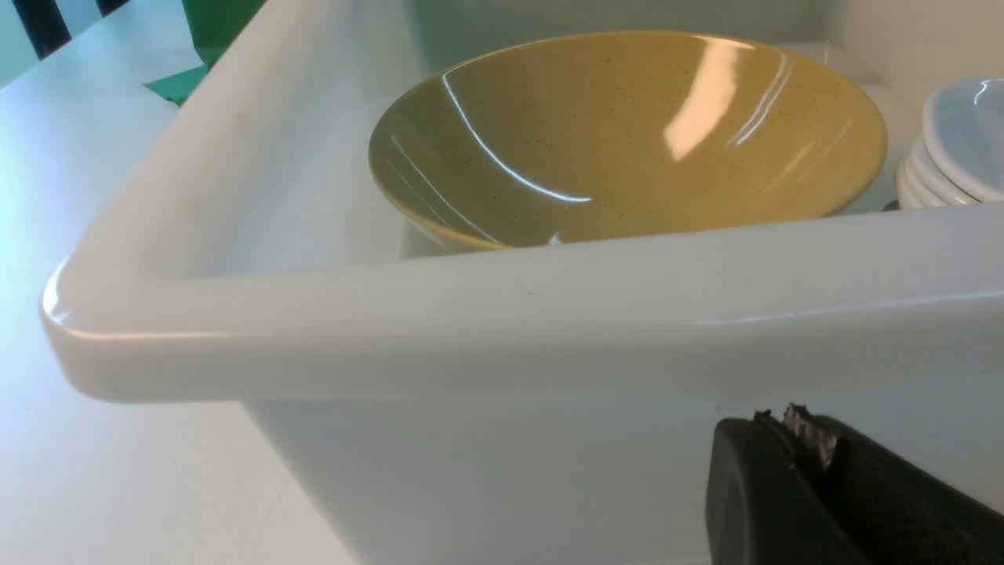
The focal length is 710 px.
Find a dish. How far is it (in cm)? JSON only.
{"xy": [601, 136], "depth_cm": 39.1}
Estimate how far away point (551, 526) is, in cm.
20.4
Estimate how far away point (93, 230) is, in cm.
16.6
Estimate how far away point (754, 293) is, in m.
0.121
